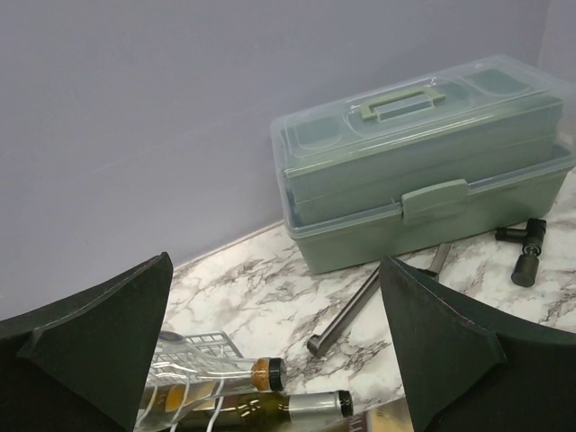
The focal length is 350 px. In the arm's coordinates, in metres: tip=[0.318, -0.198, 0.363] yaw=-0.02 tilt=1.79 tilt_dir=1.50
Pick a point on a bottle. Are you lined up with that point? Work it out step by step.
Bottle: at (255, 411)
Spot straight below the gripper: below the image
Error right in the image ≈ -0.103 m
Error up in the image ≈ 0.073 m
Image right, in the arm's axes = (cos(yaw), sin(yaw)) = (cos(-0.02), sin(-0.02)) = (1.000, -0.020)
Image up, in the arm's axes = (-sin(yaw), cos(yaw)) = (0.020, 1.000)
Move = error right · image right + error up · image up = -0.103 · (1.000, -0.020) + 0.073 · (0.020, 1.000) = (-0.102, 0.075) m
New position = tip + move = (0.318, -0.198) + (-0.102, 0.075) = (0.216, -0.123) m
Distance to move = √((-0.102)² + 0.075²) = 0.127 m
Lined up (within 0.02 m)? 0.127 ≥ 0.02, so no
